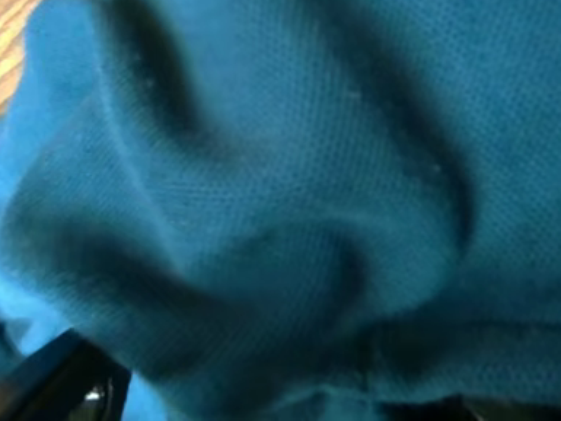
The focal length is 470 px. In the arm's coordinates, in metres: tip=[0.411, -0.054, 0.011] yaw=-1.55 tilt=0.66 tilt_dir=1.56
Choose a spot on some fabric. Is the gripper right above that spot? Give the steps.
Fabric: at (302, 187)
Going straight down, the gripper lands at: (273, 330)
Error right in the image ≈ 0.006 m
Error up in the image ≈ 0.034 m
Image right, in the arm's axes = (cos(yaw), sin(yaw)) = (cos(-1.55), sin(-1.55)) = (0.021, -1.000)
Image up, in the arm's axes = (-sin(yaw), cos(yaw)) = (1.000, 0.021)
Move = error right * image right + error up * image up = 0.006 * (0.021, -1.000) + 0.034 * (1.000, 0.021) = (0.034, -0.005) m
New position = tip + move = (0.411, -0.054) + (0.034, -0.005) = (0.445, -0.059) m
Length of the move = sqrt(0.034^2 + (-0.005)^2) = 0.034 m
Lined up (within 0.02 m)? 0.034 >= 0.02, so no
